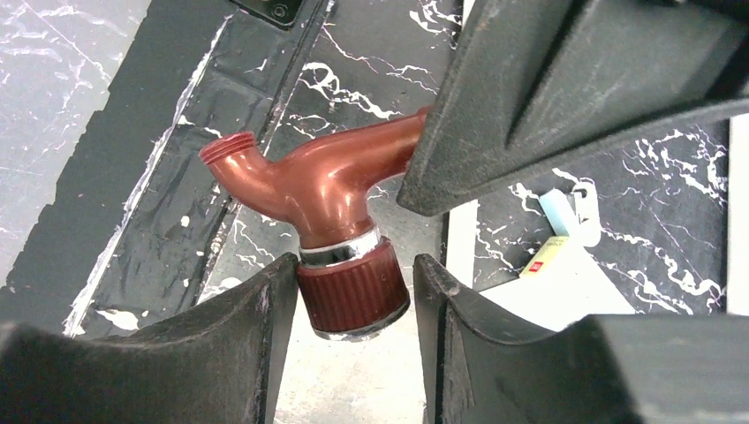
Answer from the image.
Which of the brown faucet seen at (305, 190) or the ribbed knob seen at (354, 291) leaves more empty space between itself and the top of the image?
Answer:
the ribbed knob
Trimming the picture strip by strip from its bottom, does the brown faucet seen at (305, 190) survive longer than the ribbed knob seen at (354, 291)?
Answer:
yes
